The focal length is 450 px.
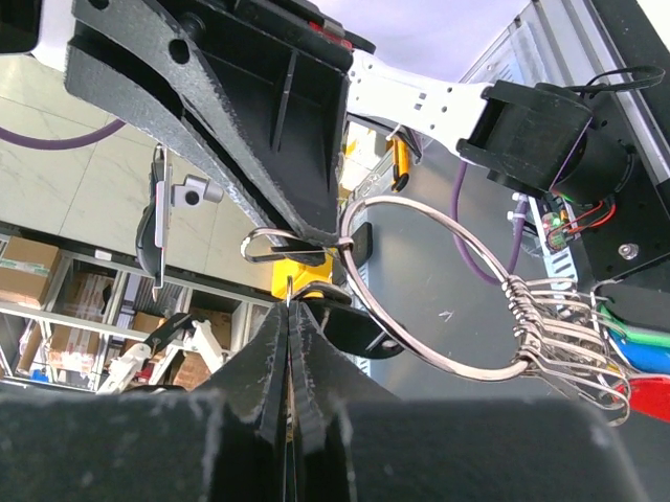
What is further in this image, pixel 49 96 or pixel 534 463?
pixel 49 96

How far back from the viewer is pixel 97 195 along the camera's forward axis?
92.93 inches

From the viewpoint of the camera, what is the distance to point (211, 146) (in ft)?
0.507

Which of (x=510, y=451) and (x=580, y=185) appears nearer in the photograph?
(x=510, y=451)

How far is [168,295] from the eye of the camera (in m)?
2.617

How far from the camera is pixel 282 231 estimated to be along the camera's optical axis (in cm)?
14.4

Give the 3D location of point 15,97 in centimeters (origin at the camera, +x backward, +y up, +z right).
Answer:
(-236.5, 86.3, -179.4)

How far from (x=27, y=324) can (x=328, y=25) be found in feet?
9.406

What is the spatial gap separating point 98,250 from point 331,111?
2462 mm

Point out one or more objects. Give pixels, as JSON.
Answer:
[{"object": "keyring", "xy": [402, 199]}]

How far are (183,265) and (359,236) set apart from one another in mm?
1858

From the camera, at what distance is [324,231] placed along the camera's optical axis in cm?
14.1

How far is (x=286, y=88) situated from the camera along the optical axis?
0.165 metres

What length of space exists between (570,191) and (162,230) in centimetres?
42.7

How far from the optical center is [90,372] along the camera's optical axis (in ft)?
7.709

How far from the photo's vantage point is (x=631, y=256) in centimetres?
38.9

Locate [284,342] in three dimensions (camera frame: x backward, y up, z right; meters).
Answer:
(-0.105, -0.021, -0.012)

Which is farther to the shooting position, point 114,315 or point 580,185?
point 114,315
